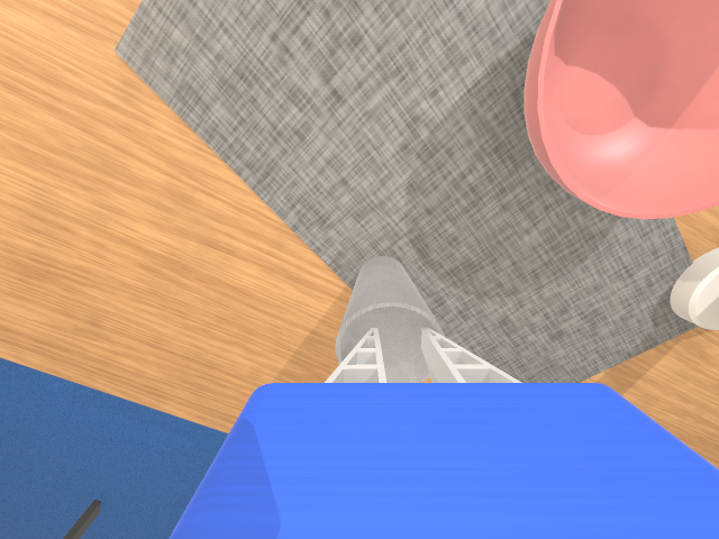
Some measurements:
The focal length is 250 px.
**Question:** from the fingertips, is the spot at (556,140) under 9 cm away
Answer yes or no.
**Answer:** no

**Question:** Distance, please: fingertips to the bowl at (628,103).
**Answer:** 26.3 cm from the fingertips.

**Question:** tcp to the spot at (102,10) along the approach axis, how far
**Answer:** Estimated 8.8 cm.

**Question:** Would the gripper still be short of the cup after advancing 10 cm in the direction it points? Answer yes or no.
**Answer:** no

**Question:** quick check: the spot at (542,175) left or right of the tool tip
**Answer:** My answer: right.

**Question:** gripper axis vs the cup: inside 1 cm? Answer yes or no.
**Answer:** no

